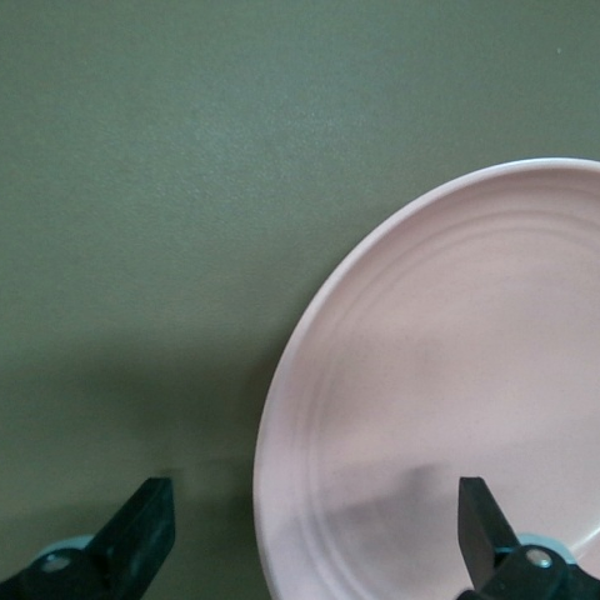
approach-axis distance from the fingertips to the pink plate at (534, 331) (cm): 2
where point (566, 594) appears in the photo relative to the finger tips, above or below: below
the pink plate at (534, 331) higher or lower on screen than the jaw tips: higher
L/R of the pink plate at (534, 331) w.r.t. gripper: right
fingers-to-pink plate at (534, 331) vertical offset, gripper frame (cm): 5 up
